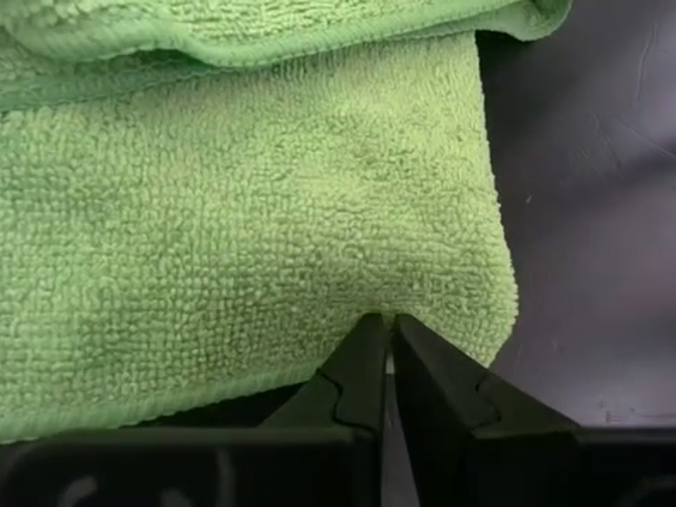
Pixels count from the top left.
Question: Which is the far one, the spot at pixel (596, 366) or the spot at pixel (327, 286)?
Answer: spot at pixel (596, 366)

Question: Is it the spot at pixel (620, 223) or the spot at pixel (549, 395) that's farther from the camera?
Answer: spot at pixel (620, 223)

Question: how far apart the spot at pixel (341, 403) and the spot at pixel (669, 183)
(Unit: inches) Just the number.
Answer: 6.8

